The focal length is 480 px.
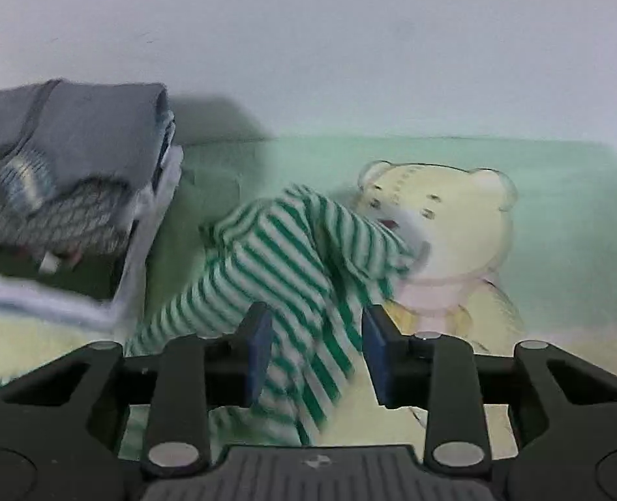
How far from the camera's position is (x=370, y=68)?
1.441ft

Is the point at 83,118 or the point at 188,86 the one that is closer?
the point at 83,118

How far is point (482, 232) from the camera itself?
39.6cm

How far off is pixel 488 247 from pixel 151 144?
28.3 cm

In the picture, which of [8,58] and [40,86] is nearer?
[40,86]

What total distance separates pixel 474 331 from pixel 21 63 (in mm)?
554

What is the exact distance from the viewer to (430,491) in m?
0.052

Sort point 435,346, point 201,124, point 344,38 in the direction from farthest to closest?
point 201,124
point 344,38
point 435,346

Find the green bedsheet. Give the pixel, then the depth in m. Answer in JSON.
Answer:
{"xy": [570, 189], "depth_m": 0.402}

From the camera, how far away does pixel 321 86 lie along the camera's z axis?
1.526ft

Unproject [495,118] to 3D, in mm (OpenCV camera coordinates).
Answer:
(190, -132, 459)

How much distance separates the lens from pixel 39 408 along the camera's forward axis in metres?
0.064

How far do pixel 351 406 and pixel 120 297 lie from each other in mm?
195

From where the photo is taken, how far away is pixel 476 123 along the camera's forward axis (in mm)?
470

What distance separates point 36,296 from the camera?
0.360 m

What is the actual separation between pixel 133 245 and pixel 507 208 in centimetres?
31.9

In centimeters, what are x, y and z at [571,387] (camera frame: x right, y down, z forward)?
(4.7, 2.6, 7.7)

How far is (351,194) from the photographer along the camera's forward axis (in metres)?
0.439
